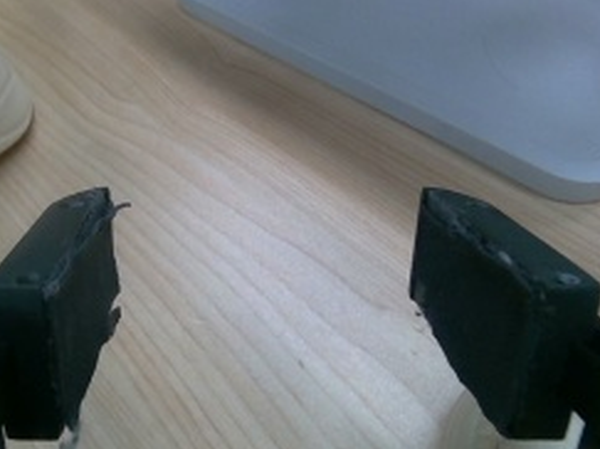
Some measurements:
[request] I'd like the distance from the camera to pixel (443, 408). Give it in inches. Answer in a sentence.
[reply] Pixel (443, 408) sits about 6.9 inches away.
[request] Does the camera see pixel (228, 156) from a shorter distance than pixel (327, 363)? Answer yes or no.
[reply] no
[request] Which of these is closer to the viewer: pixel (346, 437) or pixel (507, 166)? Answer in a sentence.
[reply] Pixel (346, 437) is in front.
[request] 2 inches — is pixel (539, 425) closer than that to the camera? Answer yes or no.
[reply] no
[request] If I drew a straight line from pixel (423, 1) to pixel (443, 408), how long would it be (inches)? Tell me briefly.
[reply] Roughly 7.2 inches.
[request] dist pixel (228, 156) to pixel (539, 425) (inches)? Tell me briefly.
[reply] About 6.9 inches.
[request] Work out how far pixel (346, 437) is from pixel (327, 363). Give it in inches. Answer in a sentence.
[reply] The distance is about 0.9 inches.
